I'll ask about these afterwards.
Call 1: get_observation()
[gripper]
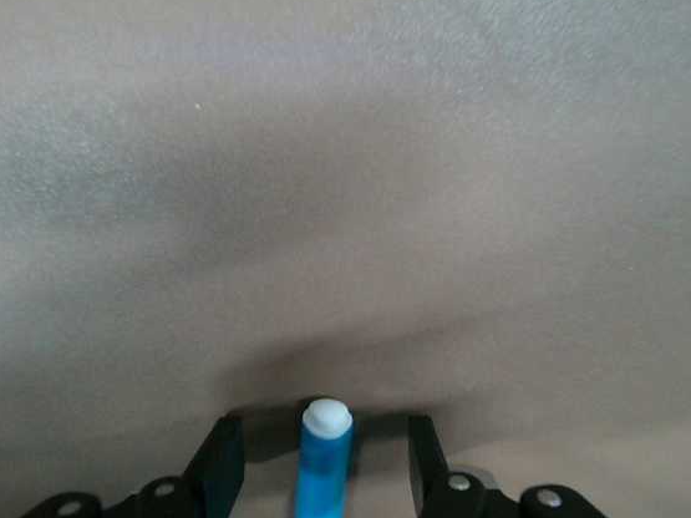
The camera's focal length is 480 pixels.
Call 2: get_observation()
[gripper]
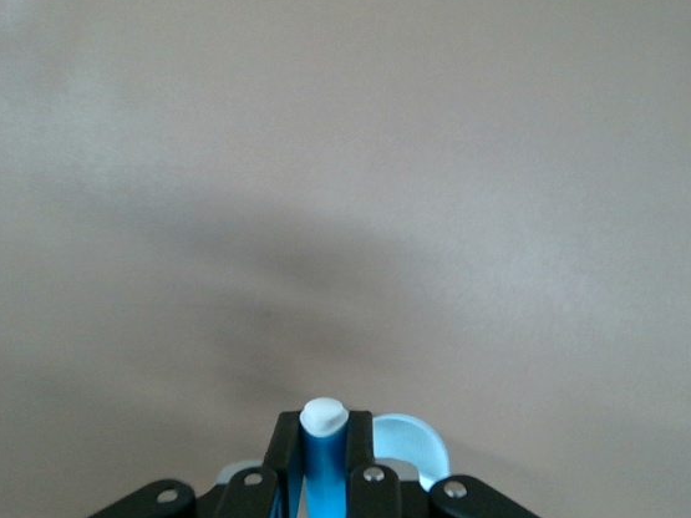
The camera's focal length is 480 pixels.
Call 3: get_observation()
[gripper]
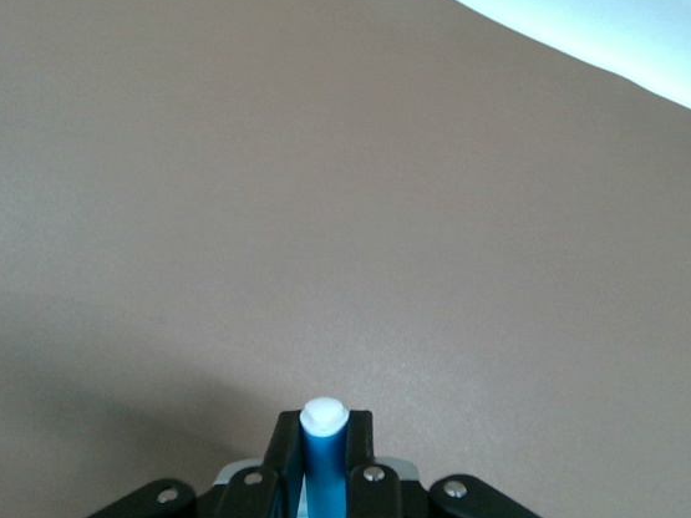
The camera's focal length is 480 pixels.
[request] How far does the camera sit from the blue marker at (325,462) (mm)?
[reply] 146
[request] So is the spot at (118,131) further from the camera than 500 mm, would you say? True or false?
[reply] False
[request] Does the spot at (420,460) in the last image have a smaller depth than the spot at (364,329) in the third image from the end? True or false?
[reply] False
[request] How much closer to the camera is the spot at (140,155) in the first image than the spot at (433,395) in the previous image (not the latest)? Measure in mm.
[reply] 225
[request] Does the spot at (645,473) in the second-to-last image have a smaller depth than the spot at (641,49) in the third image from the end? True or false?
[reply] False
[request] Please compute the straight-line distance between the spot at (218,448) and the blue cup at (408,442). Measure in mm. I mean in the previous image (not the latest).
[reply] 153
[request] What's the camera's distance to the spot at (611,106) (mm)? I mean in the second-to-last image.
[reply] 340
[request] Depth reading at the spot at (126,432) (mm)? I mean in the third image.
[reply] 270
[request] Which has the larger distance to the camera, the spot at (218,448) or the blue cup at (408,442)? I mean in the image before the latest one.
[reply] spot at (218,448)
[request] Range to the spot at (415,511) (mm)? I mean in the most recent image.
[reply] 109
